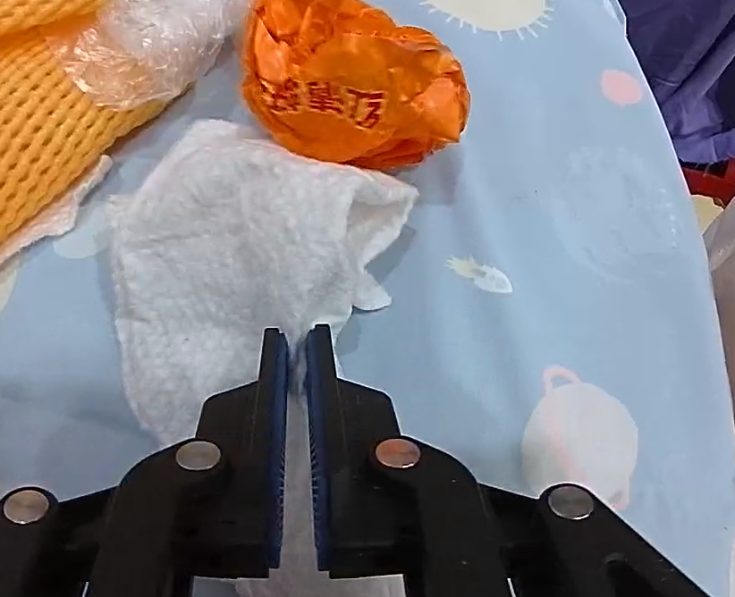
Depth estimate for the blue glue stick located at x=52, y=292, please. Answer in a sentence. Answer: This image doesn't seem to have a blue glue stick in it.
Tell me how far into the scene point x=426, y=421 sits, measured from the camera. Answer in a sentence. Answer: It's 141 mm away.
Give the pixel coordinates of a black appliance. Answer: This photo doesn't show any black appliance.
What's the as-the-crow-flies distance from point x=199, y=327 to the white paper towel located at x=241, y=235? Tell me briefly. Answer: Approximately 27 mm.
please estimate depth for point x=721, y=298
Tell me briefly. Answer: Roughly 182 mm from the viewpoint.
